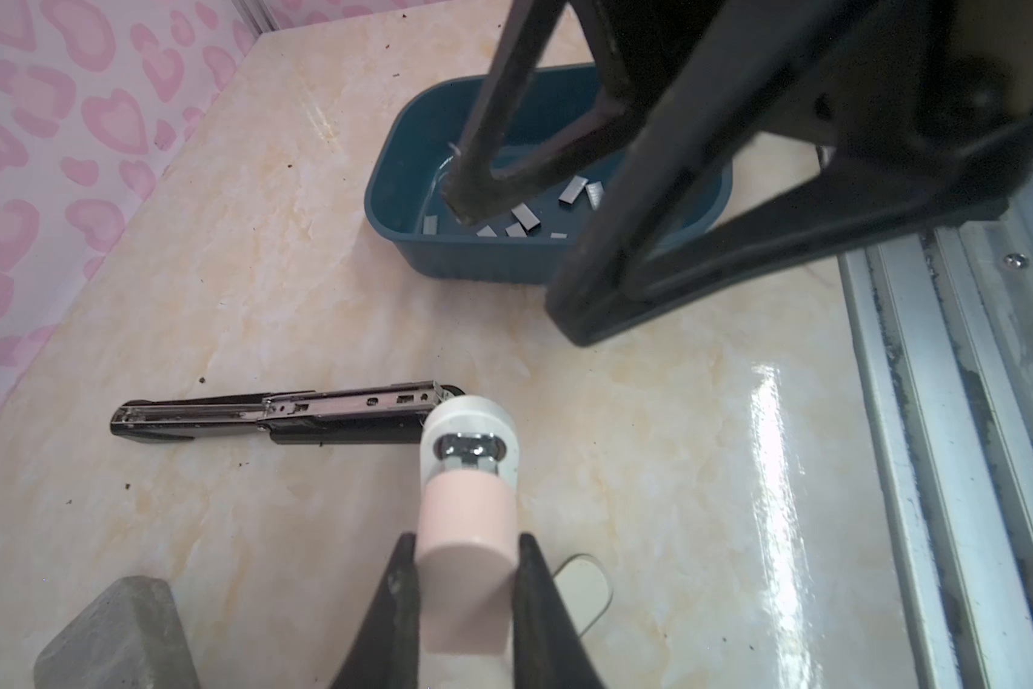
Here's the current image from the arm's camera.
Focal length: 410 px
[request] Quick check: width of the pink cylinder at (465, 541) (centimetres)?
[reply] approx. 2.0 cm
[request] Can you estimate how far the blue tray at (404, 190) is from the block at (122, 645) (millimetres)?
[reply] approx. 337 mm
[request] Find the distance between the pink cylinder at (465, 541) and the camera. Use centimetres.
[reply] approx. 7.8 cm
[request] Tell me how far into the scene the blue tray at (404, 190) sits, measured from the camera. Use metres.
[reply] approx. 0.351 m
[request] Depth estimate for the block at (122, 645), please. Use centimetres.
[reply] approx. 23.4 cm
